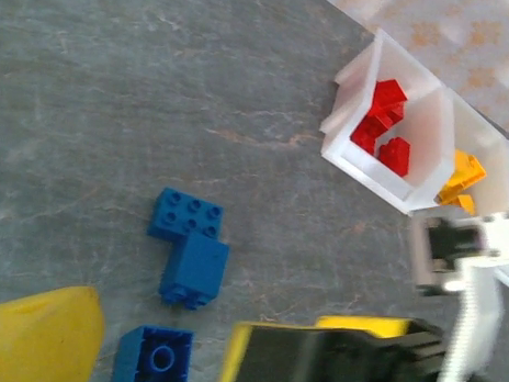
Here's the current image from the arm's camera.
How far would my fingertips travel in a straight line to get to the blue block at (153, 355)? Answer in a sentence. The straight-line distance between the gripper tips and the blue block at (153, 355) is 192 mm.
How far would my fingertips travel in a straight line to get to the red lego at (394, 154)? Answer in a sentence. The straight-line distance between the gripper tips and the red lego at (394, 154) is 417 mm.
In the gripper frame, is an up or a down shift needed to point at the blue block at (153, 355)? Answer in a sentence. For pointing at the blue block at (153, 355), the required vertical shift in the gripper frame is down.
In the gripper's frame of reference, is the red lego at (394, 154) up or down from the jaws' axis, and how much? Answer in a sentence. In gripper coordinates, the vertical correction needed to align with the red lego at (394, 154) is 152 mm down.
